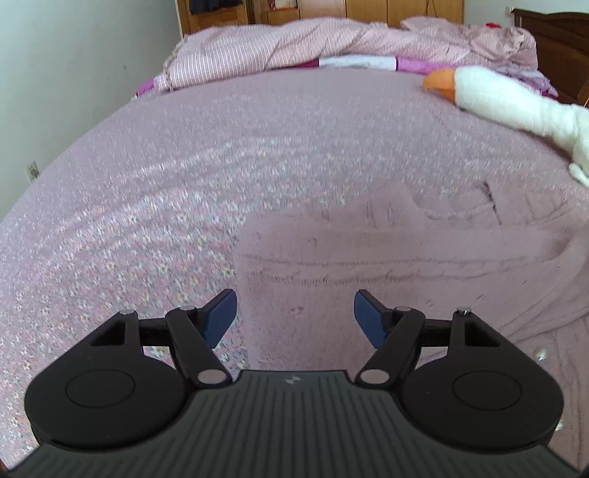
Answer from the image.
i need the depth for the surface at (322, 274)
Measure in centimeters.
24.2
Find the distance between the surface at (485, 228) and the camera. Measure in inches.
10.4
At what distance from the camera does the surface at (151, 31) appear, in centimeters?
212.2
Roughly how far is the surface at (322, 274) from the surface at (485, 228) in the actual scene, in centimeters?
20.1
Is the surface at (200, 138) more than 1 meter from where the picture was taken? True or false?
false
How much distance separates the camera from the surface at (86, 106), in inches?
61.2
